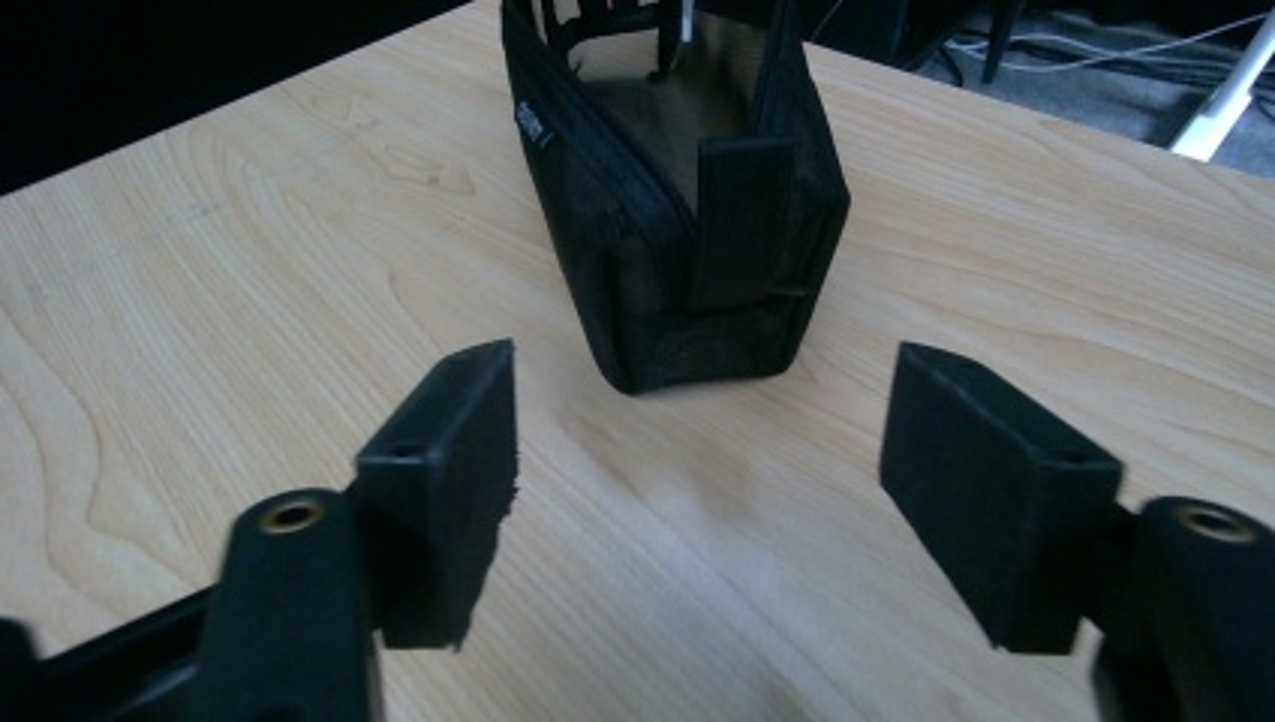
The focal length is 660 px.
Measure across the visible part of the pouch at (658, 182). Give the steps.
True size ≈ 7.4 cm
Opposite edges: (546, 213), (830, 136)
Size in pixels = √((830 - 546)² + (213 - 136)²) = 294 px
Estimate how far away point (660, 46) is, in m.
0.321
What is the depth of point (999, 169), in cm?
25.9
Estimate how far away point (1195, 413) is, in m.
0.179
